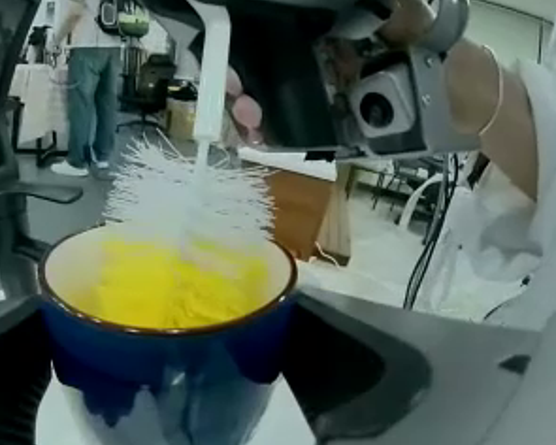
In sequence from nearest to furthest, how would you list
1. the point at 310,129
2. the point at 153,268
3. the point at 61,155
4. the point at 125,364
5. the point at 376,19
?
1. the point at 125,364
2. the point at 153,268
3. the point at 376,19
4. the point at 310,129
5. the point at 61,155

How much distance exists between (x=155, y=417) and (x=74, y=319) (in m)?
0.04

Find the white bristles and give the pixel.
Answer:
[189,197]

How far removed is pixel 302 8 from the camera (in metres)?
0.10

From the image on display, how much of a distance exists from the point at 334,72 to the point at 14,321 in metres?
0.17

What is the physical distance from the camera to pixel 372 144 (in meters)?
0.15

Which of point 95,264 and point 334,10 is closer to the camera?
point 95,264

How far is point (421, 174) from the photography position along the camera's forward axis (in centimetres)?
339.9

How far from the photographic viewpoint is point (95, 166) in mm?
1689

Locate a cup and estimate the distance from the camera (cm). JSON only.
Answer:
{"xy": [168, 349], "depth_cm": 6.5}

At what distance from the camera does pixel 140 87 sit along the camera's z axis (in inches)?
111.87

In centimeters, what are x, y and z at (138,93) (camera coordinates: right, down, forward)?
(-160.3, -155.7, 288.7)

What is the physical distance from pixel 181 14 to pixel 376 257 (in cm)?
236.4

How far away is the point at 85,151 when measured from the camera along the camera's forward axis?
1.61m

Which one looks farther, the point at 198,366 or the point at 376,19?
the point at 376,19

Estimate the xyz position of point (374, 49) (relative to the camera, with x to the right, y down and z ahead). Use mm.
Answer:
(54, -81, 133)

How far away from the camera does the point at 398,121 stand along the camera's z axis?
127 millimetres

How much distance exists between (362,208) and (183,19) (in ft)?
10.20

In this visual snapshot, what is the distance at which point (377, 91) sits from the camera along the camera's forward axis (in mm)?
124
